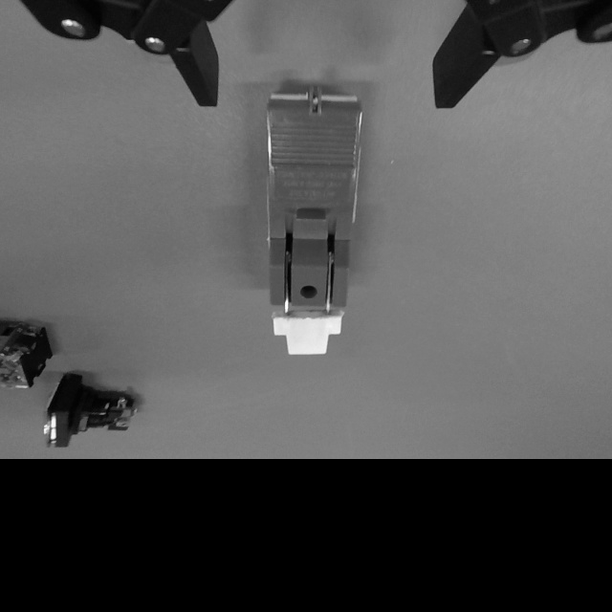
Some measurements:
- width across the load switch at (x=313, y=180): 4.4 cm.
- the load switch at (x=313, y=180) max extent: 14.4 cm.
